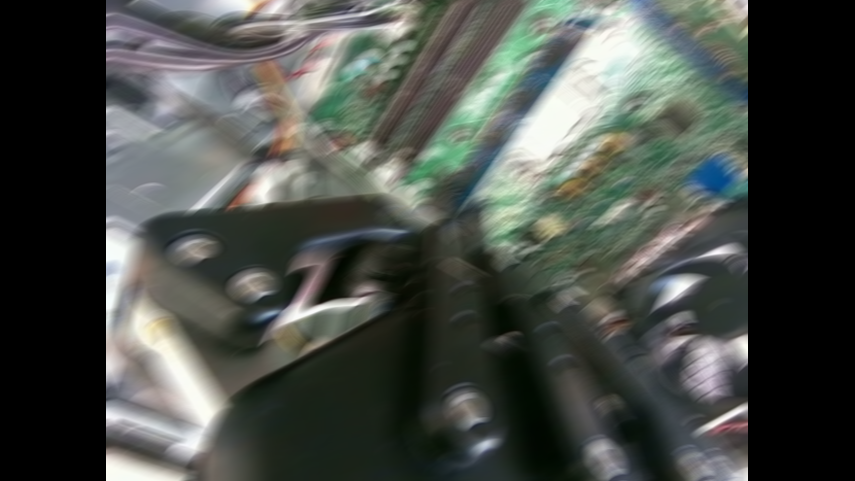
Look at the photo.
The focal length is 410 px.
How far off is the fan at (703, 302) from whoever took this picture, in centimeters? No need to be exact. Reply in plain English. Somewhere near 21cm.
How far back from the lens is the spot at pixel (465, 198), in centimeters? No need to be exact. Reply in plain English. 16cm or so.
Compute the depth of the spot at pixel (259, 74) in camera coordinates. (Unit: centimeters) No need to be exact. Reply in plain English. About 22cm.
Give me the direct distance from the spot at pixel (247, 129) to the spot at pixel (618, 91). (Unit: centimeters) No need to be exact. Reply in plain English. Straight line: 23cm.
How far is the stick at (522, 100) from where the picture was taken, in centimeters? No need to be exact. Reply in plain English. The camera is 16cm from the stick at (522, 100).
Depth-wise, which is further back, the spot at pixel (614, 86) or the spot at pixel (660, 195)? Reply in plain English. Probably the spot at pixel (660, 195).
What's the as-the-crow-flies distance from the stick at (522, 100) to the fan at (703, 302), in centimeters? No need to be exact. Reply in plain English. ~14cm
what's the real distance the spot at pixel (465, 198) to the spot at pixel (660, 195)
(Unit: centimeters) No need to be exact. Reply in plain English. Estimated: 18cm.
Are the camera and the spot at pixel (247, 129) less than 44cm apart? yes
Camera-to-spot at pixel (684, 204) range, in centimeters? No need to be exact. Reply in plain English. About 27cm from the camera.
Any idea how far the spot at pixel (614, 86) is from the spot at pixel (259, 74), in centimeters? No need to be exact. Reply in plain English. They're about 20cm apart.
